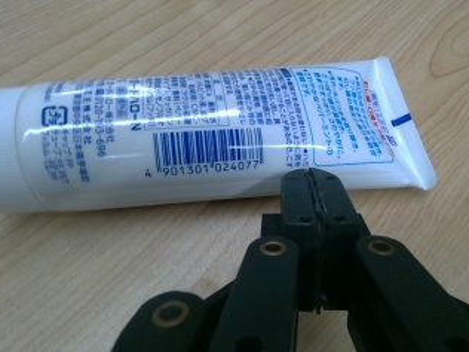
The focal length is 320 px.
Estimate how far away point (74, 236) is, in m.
0.111
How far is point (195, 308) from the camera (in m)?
0.058
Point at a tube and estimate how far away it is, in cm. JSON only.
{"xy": [79, 144], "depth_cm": 9.3}
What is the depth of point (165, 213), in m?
0.117
